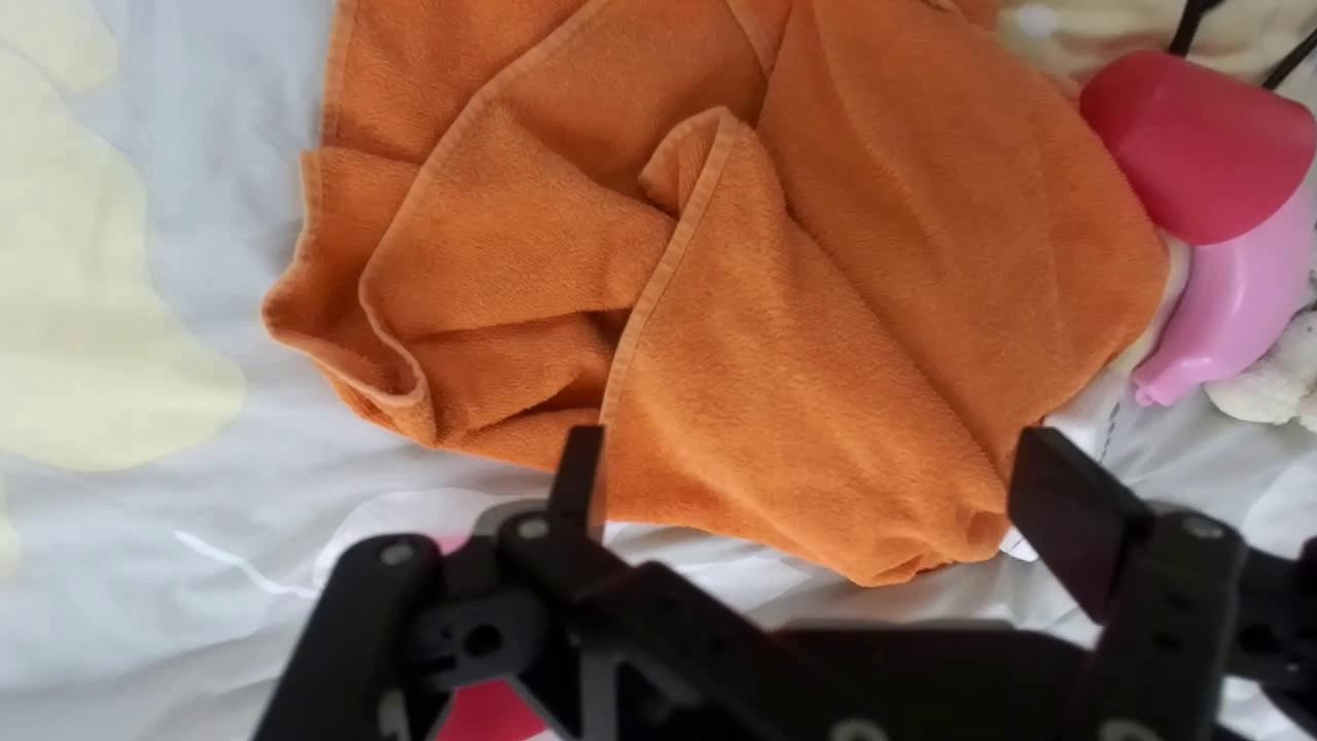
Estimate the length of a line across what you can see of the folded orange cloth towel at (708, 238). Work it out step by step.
Actual size: about 39.1 cm
Edge pixels: (321, 141), (1131, 344)
Size in the image = sqrt((1131 - 321)^2 + (344 - 141)^2) = 835 px
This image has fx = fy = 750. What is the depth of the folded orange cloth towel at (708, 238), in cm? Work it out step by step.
Depth = focal length * actual size / size in the image = 750 * 39.1 / 835 = 35.1 cm
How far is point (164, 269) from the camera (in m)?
0.332
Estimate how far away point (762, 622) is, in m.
0.452
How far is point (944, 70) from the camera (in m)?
0.322
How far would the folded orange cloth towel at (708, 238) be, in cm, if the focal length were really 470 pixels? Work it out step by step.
Depth = focal length * actual size / size in the image = 470 * 39.1 / 835 = 22.0 cm
